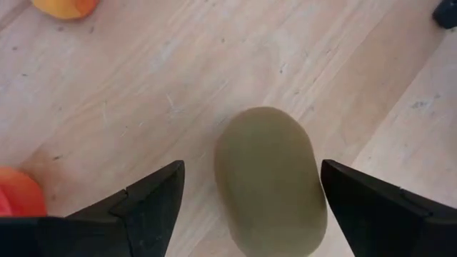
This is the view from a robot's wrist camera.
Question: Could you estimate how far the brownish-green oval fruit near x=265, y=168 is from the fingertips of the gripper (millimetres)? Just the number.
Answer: 9

